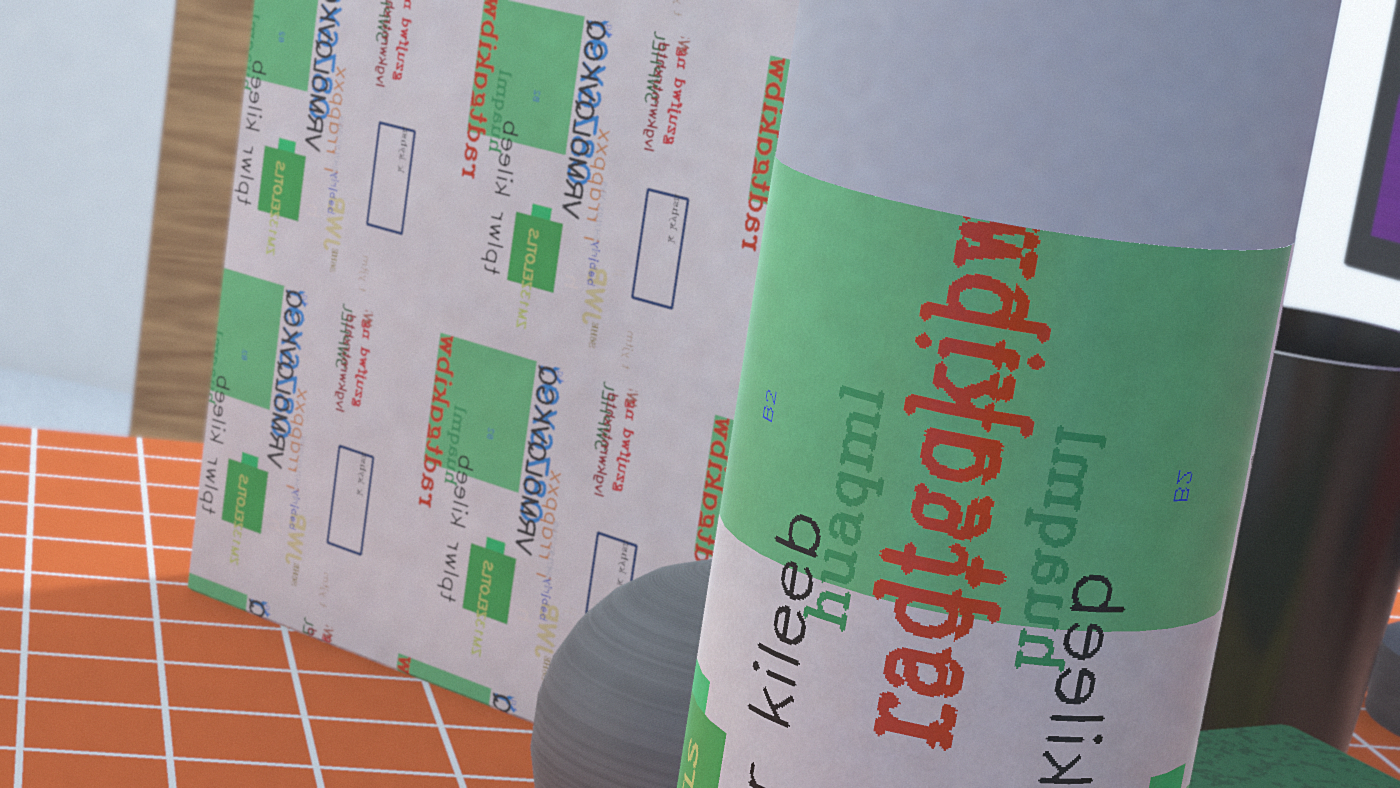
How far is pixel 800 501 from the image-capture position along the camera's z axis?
0.386m

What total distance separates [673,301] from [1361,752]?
0.219 m

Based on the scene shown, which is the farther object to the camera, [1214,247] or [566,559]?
[566,559]

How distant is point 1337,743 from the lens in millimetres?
578

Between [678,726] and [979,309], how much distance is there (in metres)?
0.127

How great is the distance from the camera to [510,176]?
1.928 feet

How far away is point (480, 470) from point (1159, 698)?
23.9 centimetres

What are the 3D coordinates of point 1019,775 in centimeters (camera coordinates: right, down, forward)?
(4.4, 5.3, 38.2)

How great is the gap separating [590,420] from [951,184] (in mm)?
223

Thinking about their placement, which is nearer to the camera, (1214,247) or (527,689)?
(1214,247)

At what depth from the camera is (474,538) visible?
0.602 metres

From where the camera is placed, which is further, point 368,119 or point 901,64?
point 368,119

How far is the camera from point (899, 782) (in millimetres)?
383

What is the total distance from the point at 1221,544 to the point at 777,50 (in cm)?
18.7

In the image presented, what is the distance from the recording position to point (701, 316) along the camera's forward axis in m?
0.563

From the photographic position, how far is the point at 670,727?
46.9 centimetres

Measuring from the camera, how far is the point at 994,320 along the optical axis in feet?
1.211

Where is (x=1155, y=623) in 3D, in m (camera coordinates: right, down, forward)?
(0.063, 0.032, 0.385)

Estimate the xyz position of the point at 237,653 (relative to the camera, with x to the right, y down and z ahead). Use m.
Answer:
(-0.103, 0.058, 0.615)

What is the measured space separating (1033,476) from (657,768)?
12.2 cm

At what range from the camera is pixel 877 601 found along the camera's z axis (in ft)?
1.247
